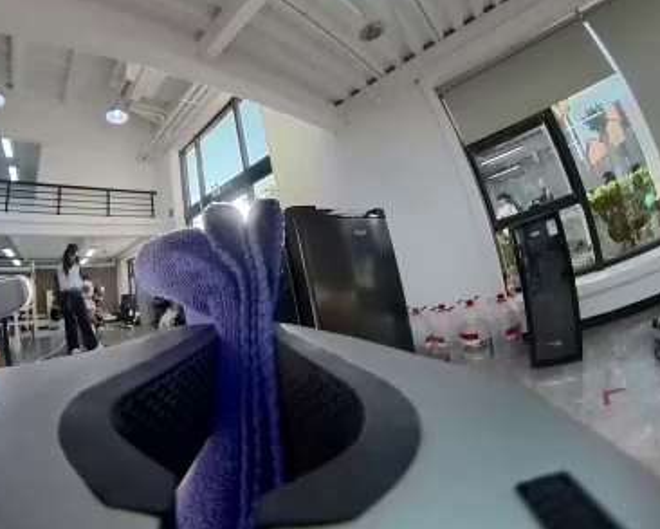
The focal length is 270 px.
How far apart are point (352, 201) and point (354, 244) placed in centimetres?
273.6

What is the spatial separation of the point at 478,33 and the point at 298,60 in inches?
74.01

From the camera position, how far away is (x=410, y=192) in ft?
9.641

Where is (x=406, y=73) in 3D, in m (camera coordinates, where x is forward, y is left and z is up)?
(2.580, -0.963, 1.987)

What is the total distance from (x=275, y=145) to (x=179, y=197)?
392.1cm

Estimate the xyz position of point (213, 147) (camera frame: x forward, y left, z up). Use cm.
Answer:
(535.7, 256.0, 260.9)

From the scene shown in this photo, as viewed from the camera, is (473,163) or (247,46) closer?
(247,46)

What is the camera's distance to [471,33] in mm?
2128

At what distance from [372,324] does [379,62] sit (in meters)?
2.844

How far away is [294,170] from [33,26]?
3.322 m

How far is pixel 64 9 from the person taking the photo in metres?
0.612

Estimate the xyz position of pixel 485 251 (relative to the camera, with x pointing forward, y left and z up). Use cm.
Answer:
(265.8, -150.5, 6.4)

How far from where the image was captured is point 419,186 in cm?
288.3

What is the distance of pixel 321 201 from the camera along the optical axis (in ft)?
11.500

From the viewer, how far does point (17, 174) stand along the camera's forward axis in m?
3.493

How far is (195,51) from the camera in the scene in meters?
1.408

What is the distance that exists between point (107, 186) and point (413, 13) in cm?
734.3

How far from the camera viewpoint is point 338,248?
1.974 feet

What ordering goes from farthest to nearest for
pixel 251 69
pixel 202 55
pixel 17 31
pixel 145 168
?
pixel 145 168, pixel 251 69, pixel 202 55, pixel 17 31

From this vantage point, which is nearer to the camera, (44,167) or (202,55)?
(202,55)

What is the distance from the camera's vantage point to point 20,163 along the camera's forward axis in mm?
3513

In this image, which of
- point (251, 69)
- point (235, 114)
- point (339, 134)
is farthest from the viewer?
point (235, 114)
